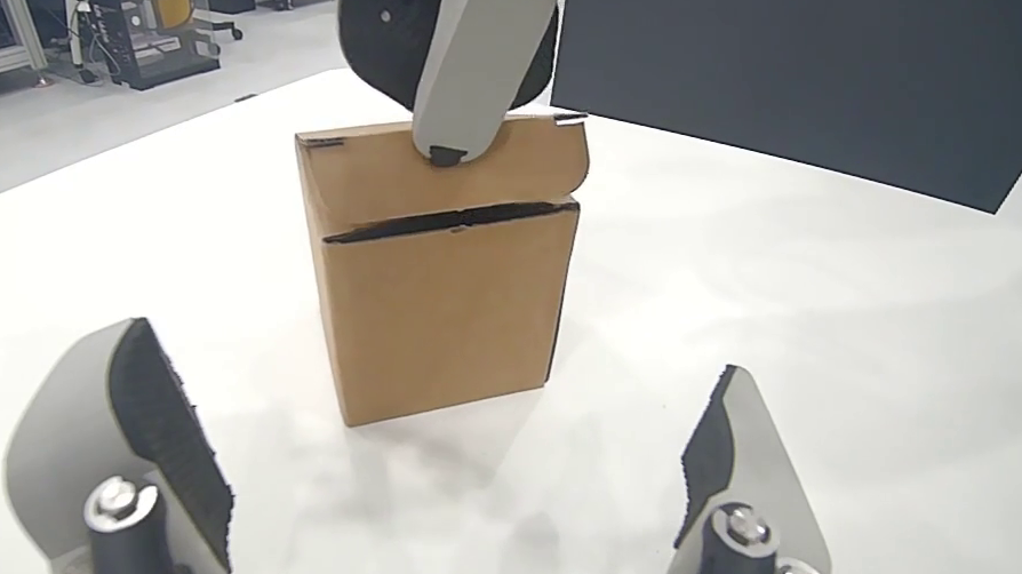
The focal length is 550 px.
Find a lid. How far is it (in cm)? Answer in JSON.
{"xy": [365, 175], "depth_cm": 14.7}
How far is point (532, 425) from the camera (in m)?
0.209
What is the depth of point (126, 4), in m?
2.452
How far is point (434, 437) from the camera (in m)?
0.205
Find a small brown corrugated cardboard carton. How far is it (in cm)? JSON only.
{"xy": [441, 272], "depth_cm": 17.6}
